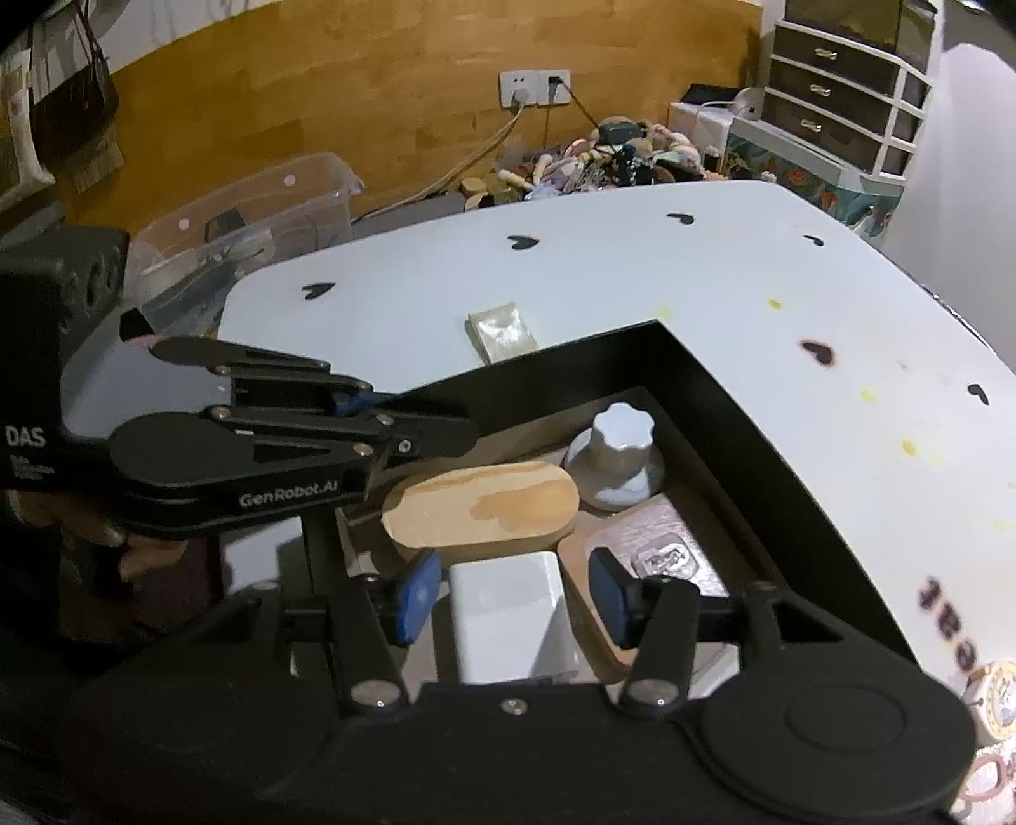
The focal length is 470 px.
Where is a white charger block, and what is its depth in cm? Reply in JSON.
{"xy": [509, 611], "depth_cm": 16.9}
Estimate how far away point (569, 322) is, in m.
0.316
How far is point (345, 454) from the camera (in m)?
0.144
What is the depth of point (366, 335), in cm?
30.7
